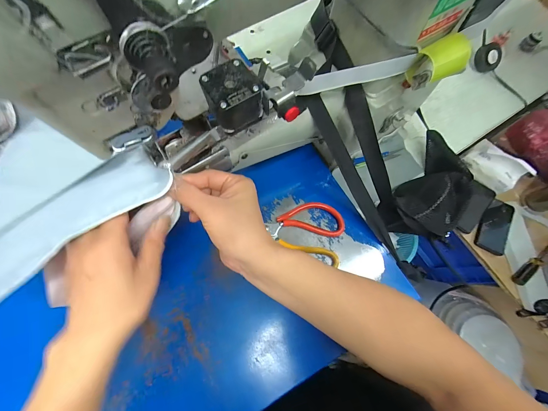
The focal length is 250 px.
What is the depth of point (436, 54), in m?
0.262
